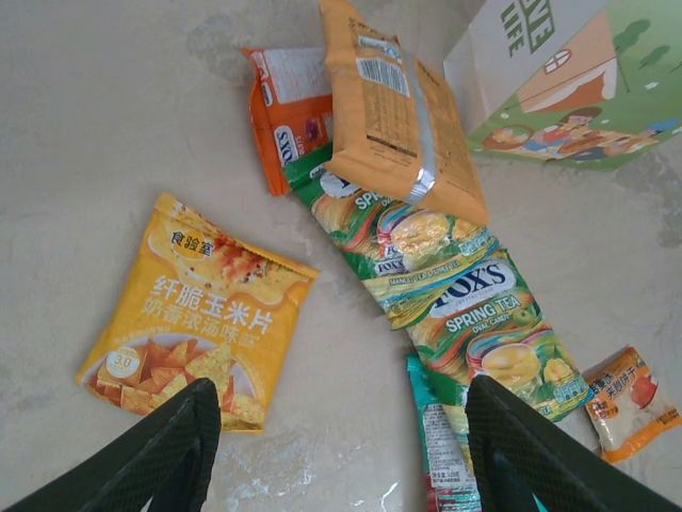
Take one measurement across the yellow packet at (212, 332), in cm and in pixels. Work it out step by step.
Actual size: about 12.7 cm
Endpoints: (122, 291), (283, 365)
Size in the image = sqrt((283 - 122)^2 + (365 - 291)^2) = 177 px
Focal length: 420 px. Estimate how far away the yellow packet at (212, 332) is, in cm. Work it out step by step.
Distance from the camera = focal length * actual size / size in the image = 420 * 12.7 / 177 = 30.1 cm
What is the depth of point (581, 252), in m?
0.433
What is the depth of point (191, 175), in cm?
34.5
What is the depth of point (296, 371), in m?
0.329
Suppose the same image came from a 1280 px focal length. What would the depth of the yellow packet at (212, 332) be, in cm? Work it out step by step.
Distance from the camera = focal length * actual size / size in the image = 1280 * 12.7 / 177 = 91.8 cm
